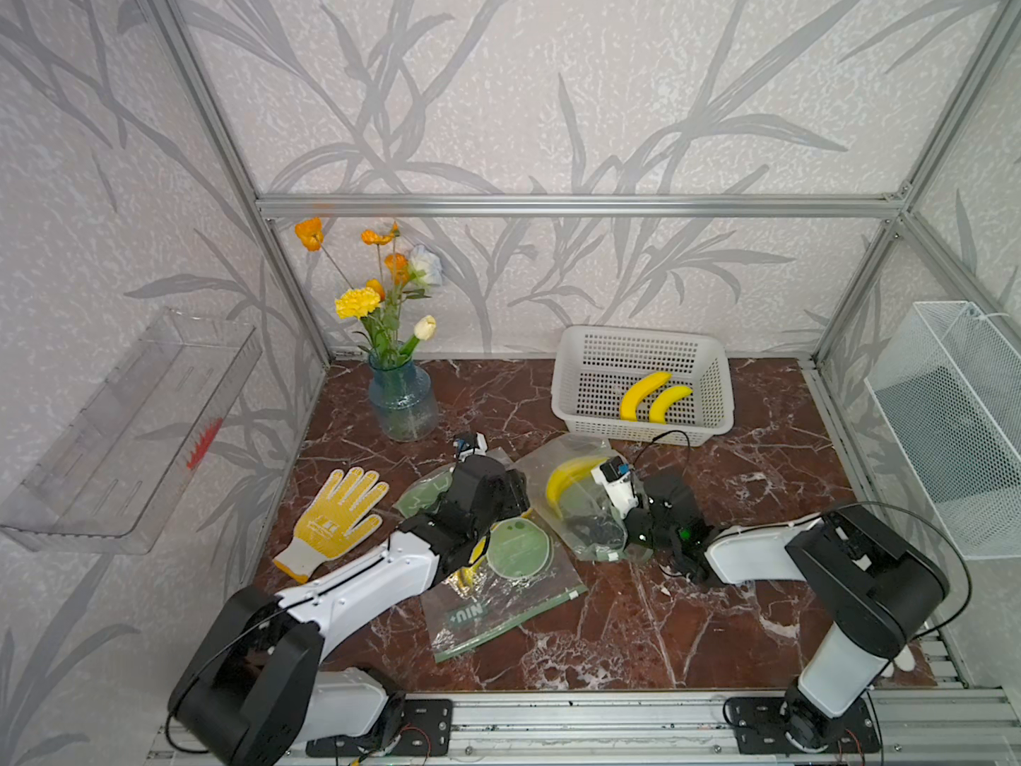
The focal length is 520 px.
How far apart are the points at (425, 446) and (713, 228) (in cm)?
72.8
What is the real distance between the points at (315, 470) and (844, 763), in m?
1.00
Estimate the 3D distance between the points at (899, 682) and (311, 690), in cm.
83.6
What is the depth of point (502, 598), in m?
0.87
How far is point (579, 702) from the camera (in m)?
0.79
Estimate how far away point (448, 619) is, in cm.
83.0
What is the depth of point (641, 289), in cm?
114.5
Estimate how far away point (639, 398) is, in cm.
111.9
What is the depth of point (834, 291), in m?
1.14
